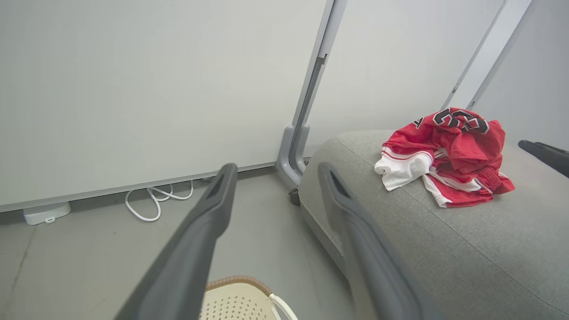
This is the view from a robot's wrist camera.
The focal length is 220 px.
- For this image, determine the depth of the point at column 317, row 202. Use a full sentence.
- The distance between the lens and the point at column 317, row 202 is 59.0 cm.
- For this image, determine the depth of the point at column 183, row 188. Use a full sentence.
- The distance between the lens and the point at column 183, row 188 is 74.2 cm.
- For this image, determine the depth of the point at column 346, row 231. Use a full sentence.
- The distance between the lens and the point at column 346, row 231 is 7.0 cm.
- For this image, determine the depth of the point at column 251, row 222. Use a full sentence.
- The distance between the lens and the point at column 251, row 222 is 69.6 cm.
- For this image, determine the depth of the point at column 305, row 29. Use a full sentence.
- The distance between the lens and the point at column 305, row 29 is 63.4 cm.
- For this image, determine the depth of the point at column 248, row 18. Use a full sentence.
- The distance between the lens and the point at column 248, row 18 is 53.4 cm.
